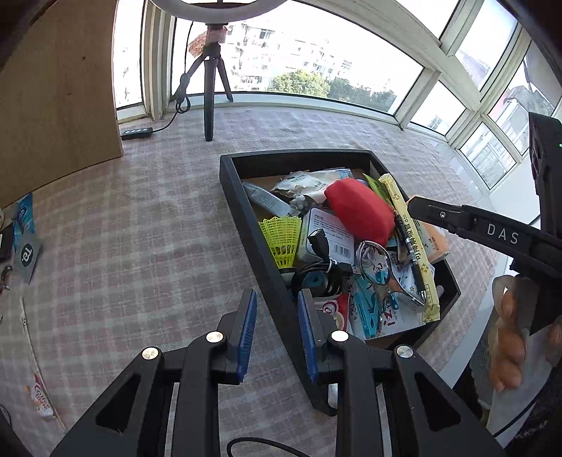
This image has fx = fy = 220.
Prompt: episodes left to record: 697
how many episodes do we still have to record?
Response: There are 697 episodes left to record.

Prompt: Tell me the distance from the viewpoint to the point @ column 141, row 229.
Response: 24.5cm.

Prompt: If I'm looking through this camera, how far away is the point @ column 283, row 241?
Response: 24.1cm.

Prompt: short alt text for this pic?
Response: Robot grippers over a cluttered bin by a window

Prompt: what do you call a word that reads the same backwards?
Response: a palindrome

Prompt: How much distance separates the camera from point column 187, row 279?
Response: 23.2cm.

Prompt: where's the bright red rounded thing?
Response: in the black bin

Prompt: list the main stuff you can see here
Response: A black bin full of mixed items, a small tripod, a brown board, black robot grippers and windows with buildings and trees outside.

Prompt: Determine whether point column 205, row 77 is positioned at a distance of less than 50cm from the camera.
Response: Yes.

